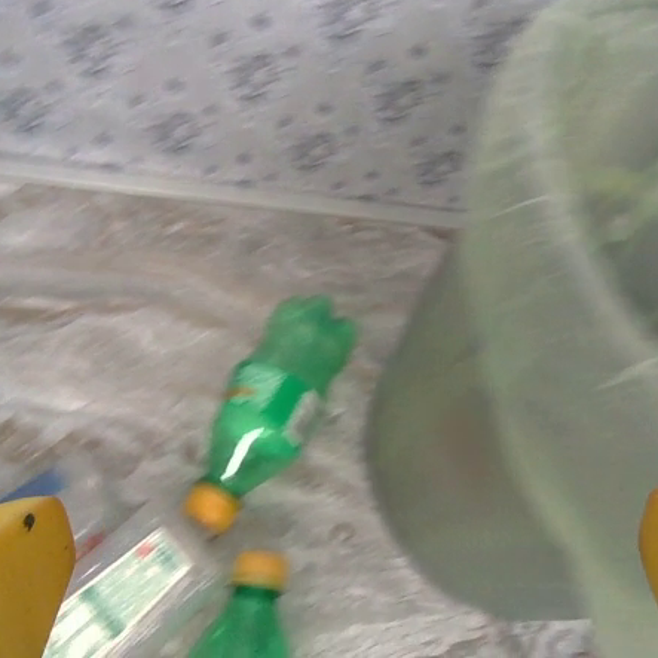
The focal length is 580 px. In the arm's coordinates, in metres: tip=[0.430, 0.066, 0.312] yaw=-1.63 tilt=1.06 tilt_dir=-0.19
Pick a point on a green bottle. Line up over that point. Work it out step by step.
Green bottle: pixel (275, 406)
Where the gripper would land: (248, 645)
Gap right in the picture ≈ 0.005 m
Gap up in the picture ≈ 0.123 m
Picture right, in the arm's axes = (cos(yaw), sin(yaw)) = (cos(-1.63), sin(-1.63)) = (-0.059, -0.998)
Picture up, in the arm's axes = (-sin(yaw), cos(yaw)) = (0.998, -0.059)
Move = gap right × picture right + gap up × picture up = 0.005 × (-0.059, -0.998) + 0.123 × (0.998, -0.059) = (0.122, -0.012) m
Target = tip + move = (0.430, 0.066) + (0.122, -0.012) = (0.552, 0.054) m
Length of the move = √(0.122² + (-0.012)²) = 0.123 m
Lined up before moving (within 0.02 m)? 0.123 ≥ 0.02, so no
